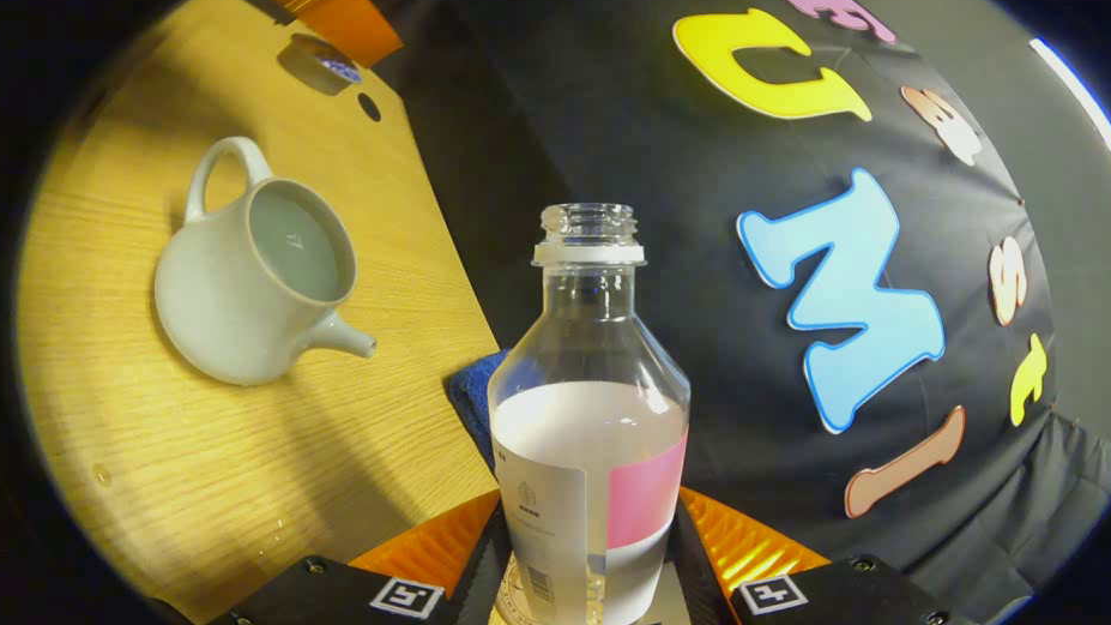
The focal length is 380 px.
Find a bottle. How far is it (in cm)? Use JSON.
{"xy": [586, 385], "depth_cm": 9.0}
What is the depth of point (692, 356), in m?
0.480
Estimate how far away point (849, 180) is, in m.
0.455
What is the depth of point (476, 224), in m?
0.482
